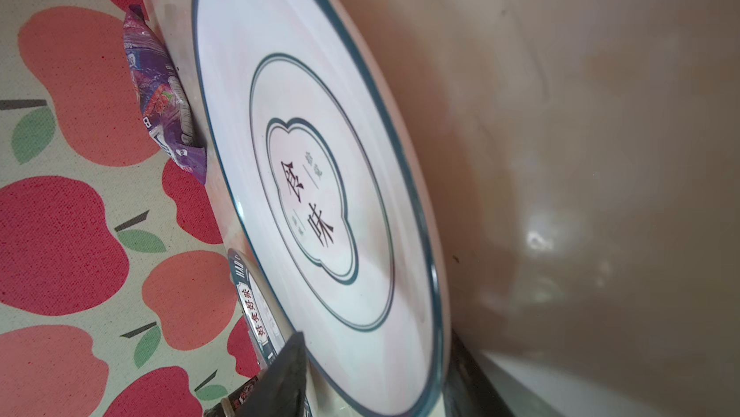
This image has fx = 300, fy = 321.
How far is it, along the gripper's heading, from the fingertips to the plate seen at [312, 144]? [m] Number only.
0.041
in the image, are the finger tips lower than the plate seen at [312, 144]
yes
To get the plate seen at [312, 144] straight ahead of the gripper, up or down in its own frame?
up
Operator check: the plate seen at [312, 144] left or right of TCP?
left
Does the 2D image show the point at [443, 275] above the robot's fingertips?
yes
